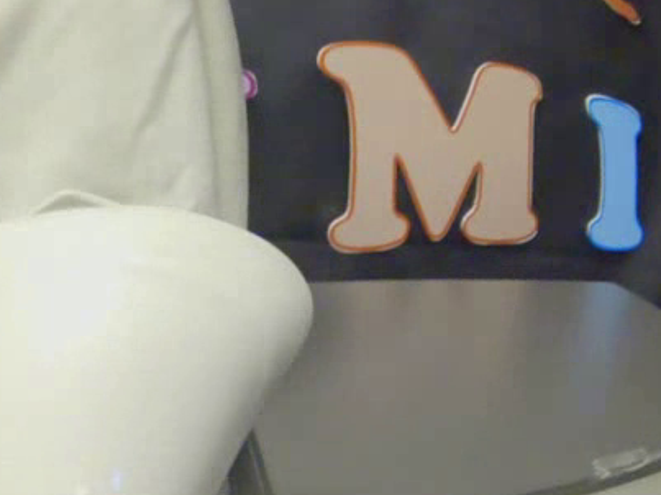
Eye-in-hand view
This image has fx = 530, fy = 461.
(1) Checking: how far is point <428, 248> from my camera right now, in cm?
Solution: 63.9 cm
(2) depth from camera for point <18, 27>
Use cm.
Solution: 18.2 cm
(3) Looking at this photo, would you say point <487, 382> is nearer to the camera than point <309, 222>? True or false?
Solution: true
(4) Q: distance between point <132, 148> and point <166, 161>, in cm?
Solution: 1.6 cm
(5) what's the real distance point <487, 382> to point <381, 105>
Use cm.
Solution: 36.4 cm
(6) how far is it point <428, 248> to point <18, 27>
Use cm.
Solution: 52.6 cm
